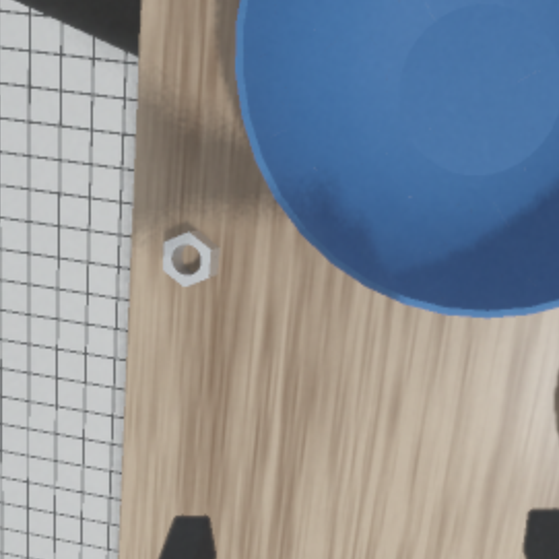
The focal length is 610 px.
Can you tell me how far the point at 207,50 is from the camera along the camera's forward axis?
1.079 ft

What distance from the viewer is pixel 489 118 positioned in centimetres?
29.2

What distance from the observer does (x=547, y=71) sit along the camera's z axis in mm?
282

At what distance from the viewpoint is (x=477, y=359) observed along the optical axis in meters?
0.312

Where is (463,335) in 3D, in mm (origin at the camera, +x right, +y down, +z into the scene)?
(99, 30, 312)

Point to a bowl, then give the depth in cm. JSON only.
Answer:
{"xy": [508, 31], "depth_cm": 28.5}

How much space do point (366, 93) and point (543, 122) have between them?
0.087m

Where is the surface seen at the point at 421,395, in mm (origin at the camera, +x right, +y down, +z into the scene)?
(79, 64, 322)

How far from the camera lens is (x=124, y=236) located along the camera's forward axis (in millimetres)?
1041

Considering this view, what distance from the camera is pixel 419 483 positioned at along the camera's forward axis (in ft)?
1.080

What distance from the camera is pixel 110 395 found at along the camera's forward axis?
1090 mm

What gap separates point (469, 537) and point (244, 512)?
5.26 inches

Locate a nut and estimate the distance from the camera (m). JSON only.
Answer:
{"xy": [178, 265], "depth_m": 0.341}

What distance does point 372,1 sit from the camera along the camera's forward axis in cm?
28.7
